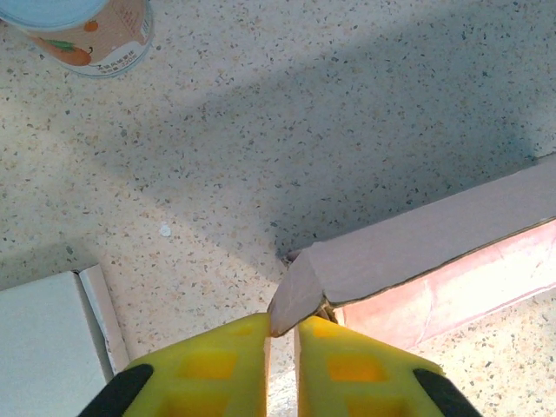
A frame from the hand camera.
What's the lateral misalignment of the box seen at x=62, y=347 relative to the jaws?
4.9 inches left or so.
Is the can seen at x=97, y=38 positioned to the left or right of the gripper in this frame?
Left.
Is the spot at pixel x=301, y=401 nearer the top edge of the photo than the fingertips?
No.
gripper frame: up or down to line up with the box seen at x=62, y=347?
In the tool frame, the vertical direction toward the box seen at x=62, y=347 is down.
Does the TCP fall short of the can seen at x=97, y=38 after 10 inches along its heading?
no
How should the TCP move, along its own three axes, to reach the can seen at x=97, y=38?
Move the gripper 4.1 inches left, 2.8 inches up and 5.4 inches forward.
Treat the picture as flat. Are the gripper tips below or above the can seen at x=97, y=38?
In the picture, the gripper tips are below the can seen at x=97, y=38.
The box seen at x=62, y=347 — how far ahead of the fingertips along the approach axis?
Approximately 2.5 inches.
